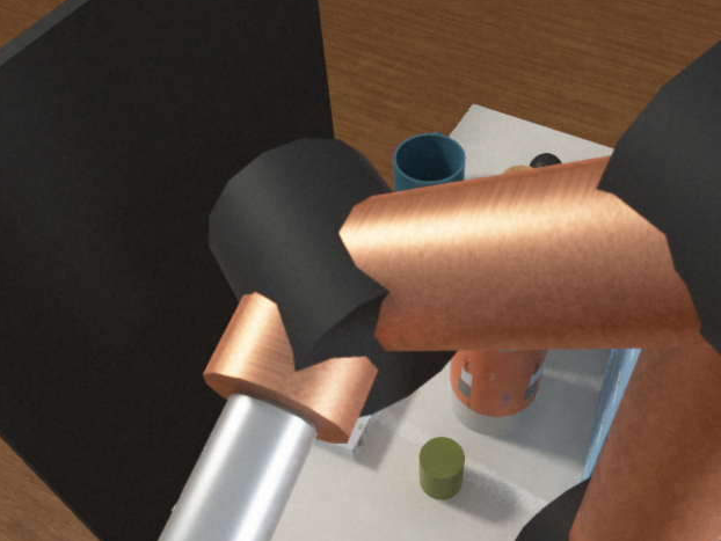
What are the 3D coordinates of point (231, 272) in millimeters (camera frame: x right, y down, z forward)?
(-61, 1, 369)

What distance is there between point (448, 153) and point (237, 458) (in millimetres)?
639

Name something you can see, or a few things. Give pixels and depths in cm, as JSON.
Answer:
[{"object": "cylinder", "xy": [442, 468], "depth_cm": 69.1}]

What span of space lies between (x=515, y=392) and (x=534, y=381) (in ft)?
0.074

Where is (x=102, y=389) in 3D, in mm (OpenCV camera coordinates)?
(-331, 153, 1001)

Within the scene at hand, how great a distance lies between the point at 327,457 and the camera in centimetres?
75.8

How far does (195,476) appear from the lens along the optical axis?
323 mm

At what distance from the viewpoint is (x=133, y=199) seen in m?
0.919

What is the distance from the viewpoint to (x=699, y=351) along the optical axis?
0.861ft

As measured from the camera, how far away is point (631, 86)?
8.269 feet

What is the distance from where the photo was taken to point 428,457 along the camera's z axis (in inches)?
27.52

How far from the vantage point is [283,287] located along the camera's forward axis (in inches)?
13.00

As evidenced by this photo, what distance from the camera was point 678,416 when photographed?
29.4cm
